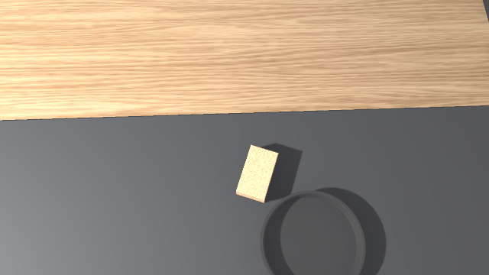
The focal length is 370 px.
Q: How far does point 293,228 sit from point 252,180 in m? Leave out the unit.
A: 0.075
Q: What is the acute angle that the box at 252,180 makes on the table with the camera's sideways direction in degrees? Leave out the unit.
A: 72
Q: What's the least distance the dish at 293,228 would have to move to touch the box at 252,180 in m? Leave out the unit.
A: 0.012
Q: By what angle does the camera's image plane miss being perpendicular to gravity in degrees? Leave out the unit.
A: 18
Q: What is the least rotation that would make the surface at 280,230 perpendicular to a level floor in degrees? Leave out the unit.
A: 90
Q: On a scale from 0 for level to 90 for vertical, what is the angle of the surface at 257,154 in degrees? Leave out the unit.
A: 0
